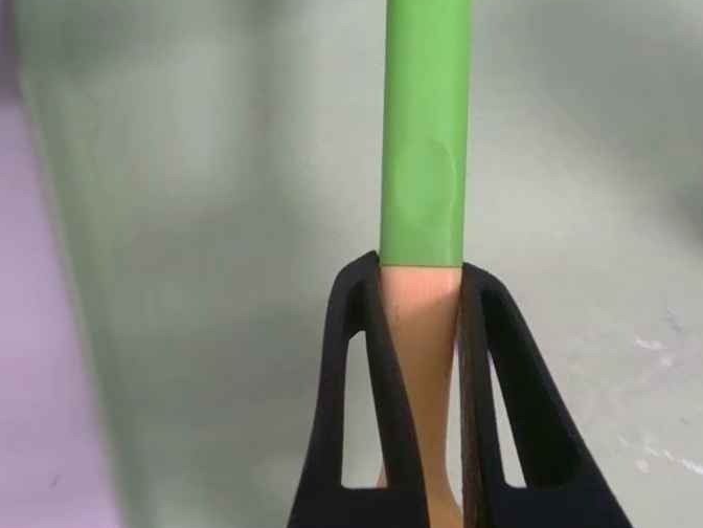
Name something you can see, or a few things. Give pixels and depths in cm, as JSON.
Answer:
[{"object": "green handle", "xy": [425, 89], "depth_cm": 12.9}]

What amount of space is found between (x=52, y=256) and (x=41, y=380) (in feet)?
0.115

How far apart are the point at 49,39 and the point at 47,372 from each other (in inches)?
3.57

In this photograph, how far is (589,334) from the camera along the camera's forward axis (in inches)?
7.43

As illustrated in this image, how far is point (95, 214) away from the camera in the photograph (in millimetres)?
187

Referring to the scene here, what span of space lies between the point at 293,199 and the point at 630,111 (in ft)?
0.321

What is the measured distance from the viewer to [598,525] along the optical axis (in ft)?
0.280

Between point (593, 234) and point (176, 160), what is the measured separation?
0.118 meters

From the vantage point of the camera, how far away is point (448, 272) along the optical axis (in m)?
0.131

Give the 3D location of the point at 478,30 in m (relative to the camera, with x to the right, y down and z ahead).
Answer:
(0.036, -0.064, 0.190)

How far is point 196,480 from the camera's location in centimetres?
18.6

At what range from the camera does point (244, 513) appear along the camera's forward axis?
0.610 feet

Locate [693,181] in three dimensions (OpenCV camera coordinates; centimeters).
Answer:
(9.7, -2.3, 19.0)

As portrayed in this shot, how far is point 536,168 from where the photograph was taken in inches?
7.47

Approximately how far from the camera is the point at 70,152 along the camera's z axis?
0.612ft
